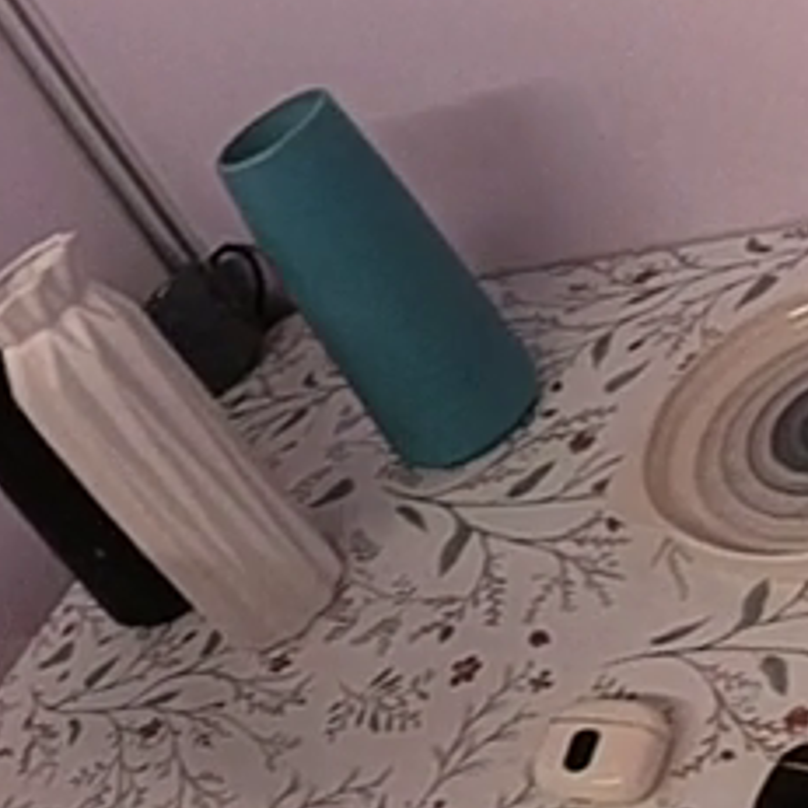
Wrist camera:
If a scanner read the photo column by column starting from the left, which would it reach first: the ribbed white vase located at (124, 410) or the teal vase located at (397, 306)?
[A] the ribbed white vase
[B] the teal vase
A
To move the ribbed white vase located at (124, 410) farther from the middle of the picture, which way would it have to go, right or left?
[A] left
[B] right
A
